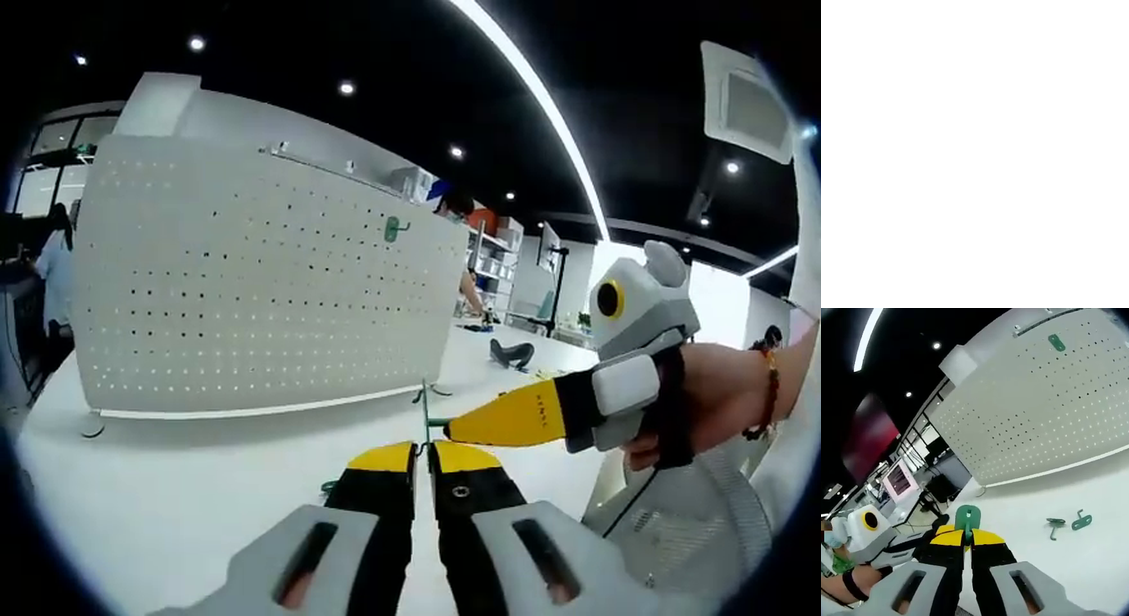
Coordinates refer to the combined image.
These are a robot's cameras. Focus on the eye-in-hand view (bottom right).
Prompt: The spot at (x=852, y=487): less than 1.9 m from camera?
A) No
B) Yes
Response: A) No

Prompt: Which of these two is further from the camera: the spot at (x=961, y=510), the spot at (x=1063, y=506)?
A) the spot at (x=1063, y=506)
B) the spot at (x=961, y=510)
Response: A) the spot at (x=1063, y=506)

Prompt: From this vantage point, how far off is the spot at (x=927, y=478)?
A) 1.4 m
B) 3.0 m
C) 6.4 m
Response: B) 3.0 m

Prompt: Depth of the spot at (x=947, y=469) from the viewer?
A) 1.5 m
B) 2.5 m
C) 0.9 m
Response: B) 2.5 m

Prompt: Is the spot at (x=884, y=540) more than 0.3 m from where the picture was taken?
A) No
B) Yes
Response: A) No

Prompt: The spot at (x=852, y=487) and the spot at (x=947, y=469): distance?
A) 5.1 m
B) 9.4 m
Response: A) 5.1 m

